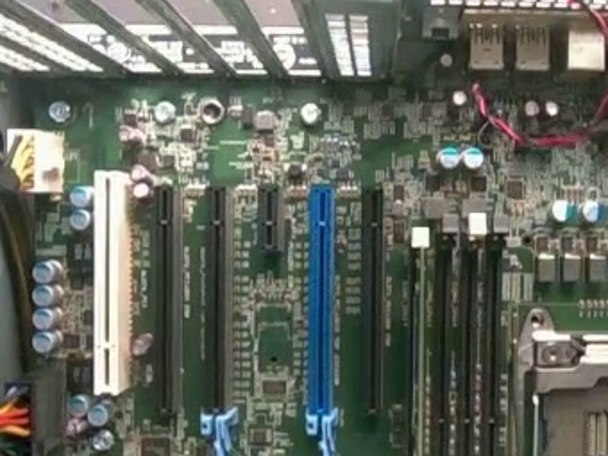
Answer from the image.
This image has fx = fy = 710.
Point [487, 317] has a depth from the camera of 0.278 metres.
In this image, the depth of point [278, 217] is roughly 0.280 metres.
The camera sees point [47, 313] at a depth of 0.290 metres.
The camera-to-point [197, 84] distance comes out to 0.292 metres.
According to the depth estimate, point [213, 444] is 0.292 metres from the camera.
